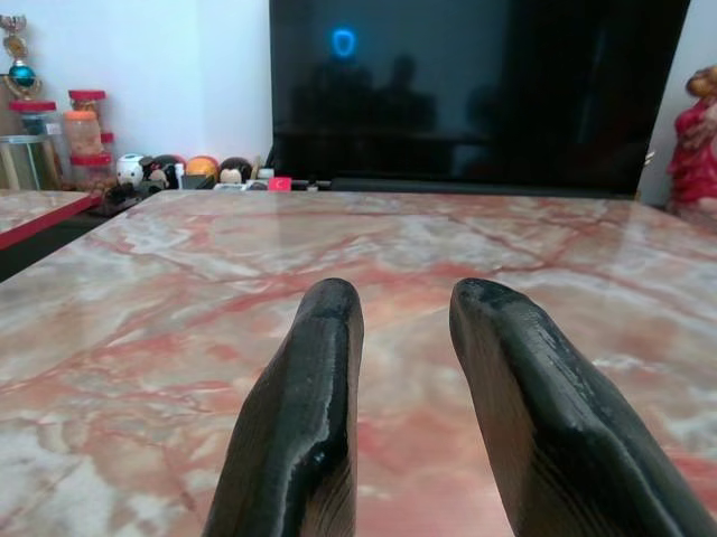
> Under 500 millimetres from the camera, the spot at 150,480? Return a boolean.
true
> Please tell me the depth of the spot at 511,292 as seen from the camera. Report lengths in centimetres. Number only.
8.6
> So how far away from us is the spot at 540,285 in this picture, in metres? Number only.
0.461
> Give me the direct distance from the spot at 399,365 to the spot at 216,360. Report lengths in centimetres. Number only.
13.3
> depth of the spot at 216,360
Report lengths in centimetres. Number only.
32.9
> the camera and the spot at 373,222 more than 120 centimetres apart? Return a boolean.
false
